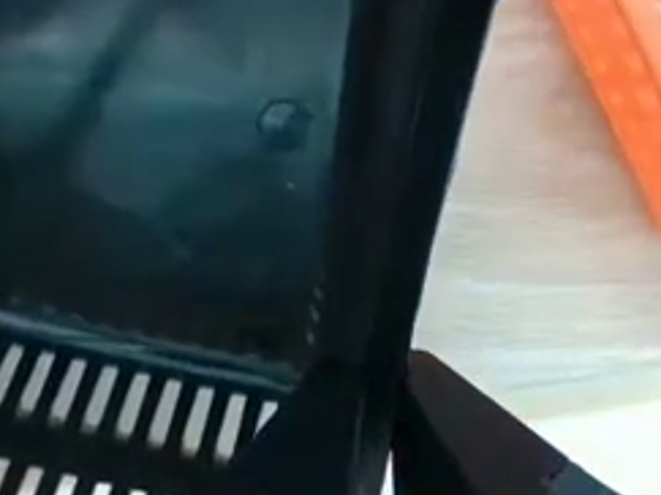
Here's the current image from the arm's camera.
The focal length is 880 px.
> Is the point at <556, 202> nearer than 0.42 m to the camera or not?
A) Yes B) No
A) Yes
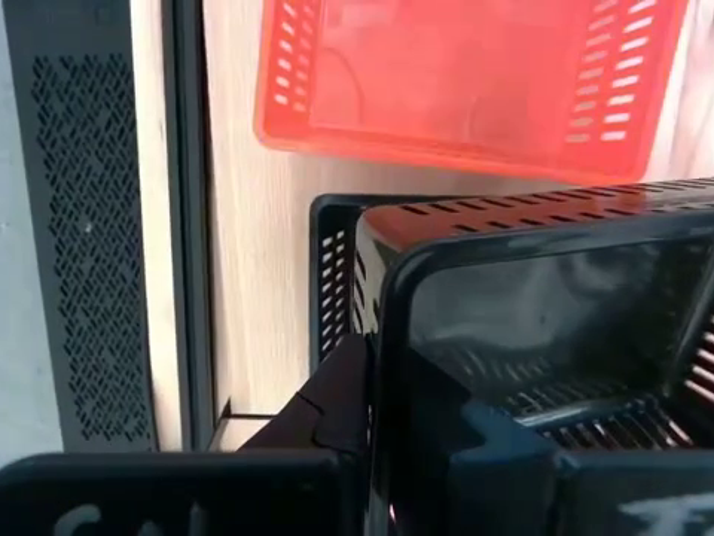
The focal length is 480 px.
> Is the point at <690, 119> nearer than 0.1 m to the camera or not?
A) Yes B) No
B) No
